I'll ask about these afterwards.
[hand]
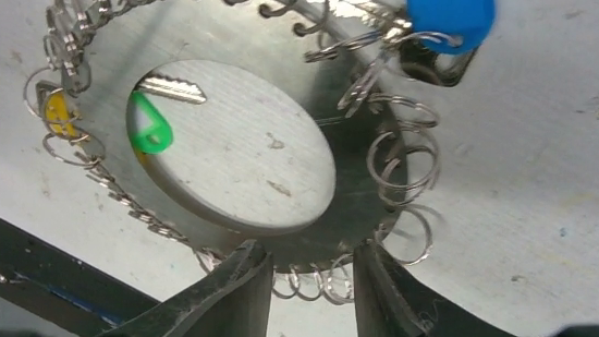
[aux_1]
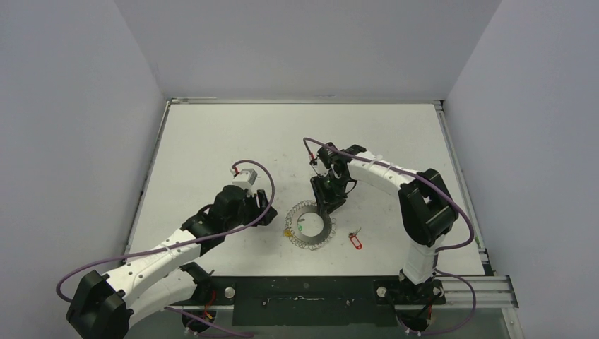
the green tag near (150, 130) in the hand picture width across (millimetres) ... 23
